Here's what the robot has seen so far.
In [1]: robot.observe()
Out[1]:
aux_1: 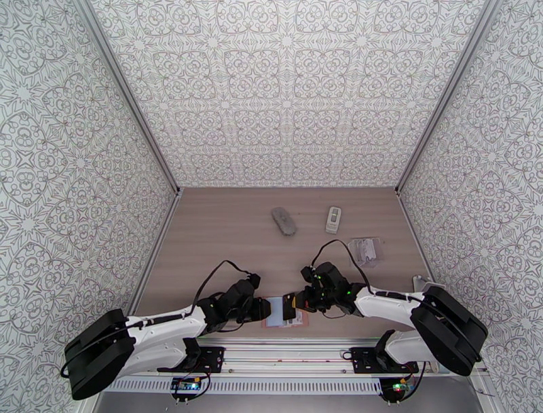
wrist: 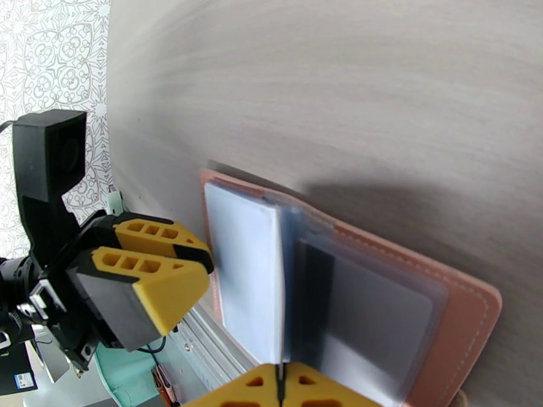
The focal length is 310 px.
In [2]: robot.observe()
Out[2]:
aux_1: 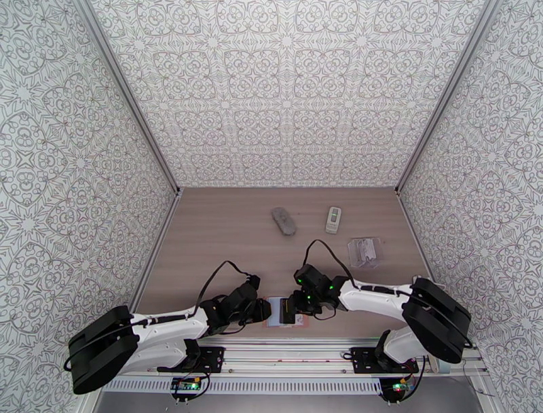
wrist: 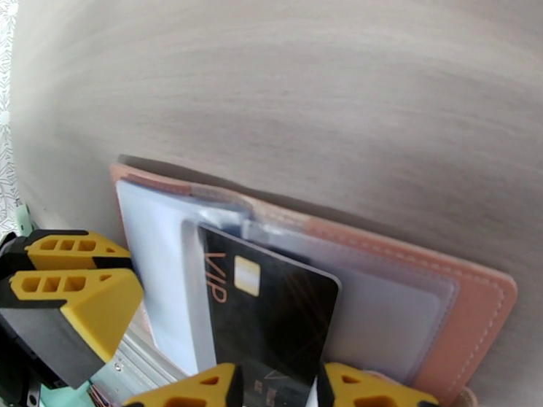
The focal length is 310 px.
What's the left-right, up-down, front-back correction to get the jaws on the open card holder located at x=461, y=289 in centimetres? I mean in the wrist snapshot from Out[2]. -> Estimate: 4.0 centimetres right, 4.2 centimetres up and 0.8 centimetres back.
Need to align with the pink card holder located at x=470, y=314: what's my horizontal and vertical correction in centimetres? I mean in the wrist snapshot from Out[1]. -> Move the gripper 4.4 centimetres right and 3.5 centimetres up.
